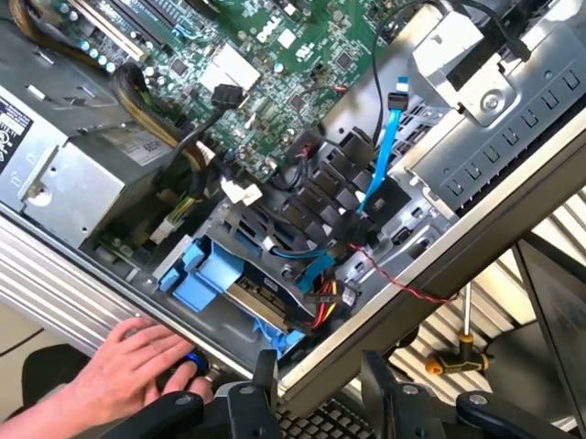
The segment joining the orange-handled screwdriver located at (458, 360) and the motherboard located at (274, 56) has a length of 44.2 cm.
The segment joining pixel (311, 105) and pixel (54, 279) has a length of 38.3 cm.
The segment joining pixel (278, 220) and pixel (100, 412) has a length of 31.3 cm.
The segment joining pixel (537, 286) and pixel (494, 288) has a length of 13.7 cm.
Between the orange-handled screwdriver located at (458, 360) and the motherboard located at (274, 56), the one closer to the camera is the motherboard.
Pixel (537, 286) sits 33.0 cm from the camera.
